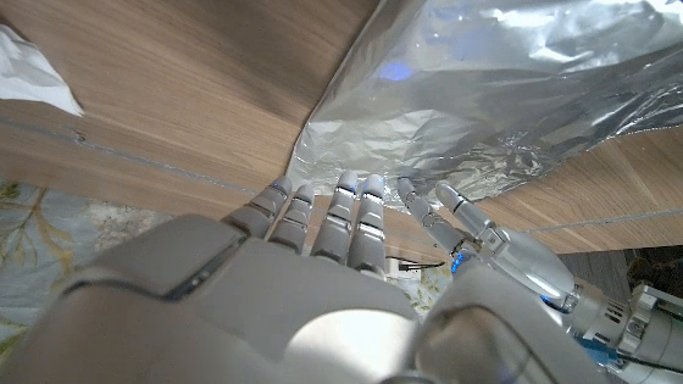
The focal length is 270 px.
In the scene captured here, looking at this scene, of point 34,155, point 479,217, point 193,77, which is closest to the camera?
point 193,77

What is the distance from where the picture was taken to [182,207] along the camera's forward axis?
19.93 inches

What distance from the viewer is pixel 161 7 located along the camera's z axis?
152mm

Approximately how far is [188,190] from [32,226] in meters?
0.274

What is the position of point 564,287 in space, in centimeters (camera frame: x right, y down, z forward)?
(17.3, 6.8, 20.7)

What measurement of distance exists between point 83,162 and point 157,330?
0.434 metres

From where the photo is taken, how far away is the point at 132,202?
0.502 m

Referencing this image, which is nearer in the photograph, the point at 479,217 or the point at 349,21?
the point at 349,21

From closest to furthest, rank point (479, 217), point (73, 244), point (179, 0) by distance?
point (179, 0)
point (479, 217)
point (73, 244)

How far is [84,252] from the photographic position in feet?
1.541

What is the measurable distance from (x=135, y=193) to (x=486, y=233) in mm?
510

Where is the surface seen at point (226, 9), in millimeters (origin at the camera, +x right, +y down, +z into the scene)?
(-63, -92, 149)

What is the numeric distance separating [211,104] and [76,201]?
0.455 m

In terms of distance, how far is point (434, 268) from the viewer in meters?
0.901

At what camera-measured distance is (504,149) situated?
8.72 inches

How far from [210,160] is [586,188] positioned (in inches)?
17.04

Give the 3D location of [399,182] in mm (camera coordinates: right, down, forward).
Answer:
(60, -9, 278)

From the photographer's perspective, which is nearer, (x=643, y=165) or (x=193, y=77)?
(x=193, y=77)

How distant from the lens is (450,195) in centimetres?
24.1

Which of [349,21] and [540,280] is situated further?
[540,280]

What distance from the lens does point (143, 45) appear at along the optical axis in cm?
17.7

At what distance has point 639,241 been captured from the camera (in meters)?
0.469

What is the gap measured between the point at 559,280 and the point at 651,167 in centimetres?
16.3
